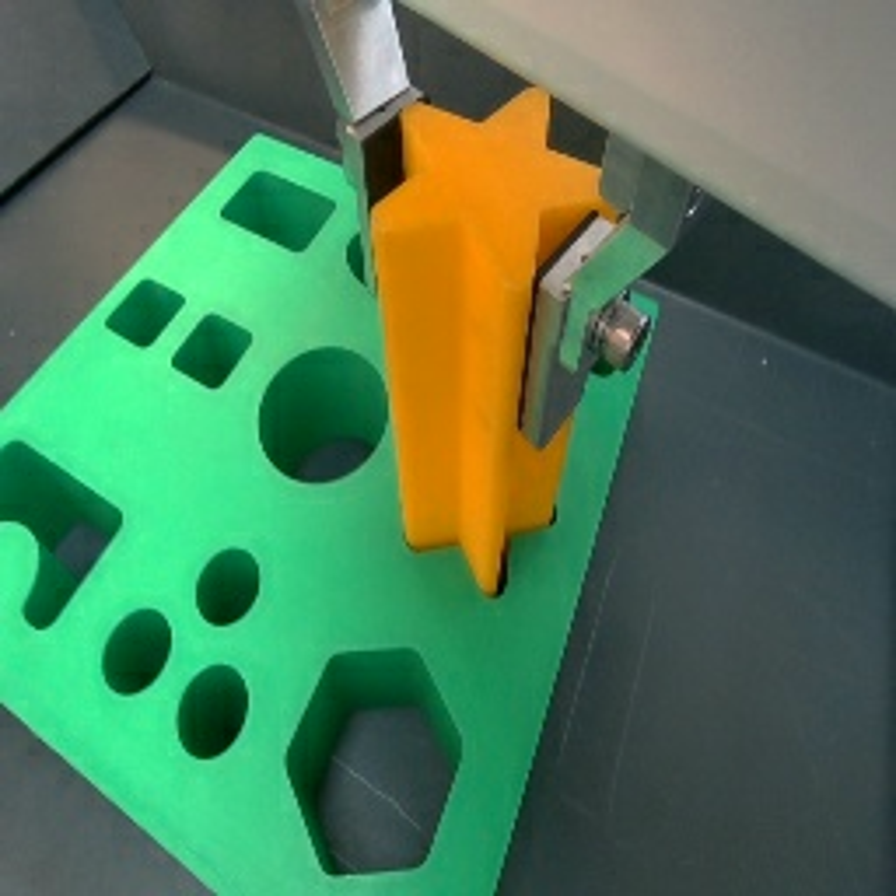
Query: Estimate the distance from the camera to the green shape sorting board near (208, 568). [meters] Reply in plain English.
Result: The green shape sorting board near (208, 568) is at a depth of 0.194m.
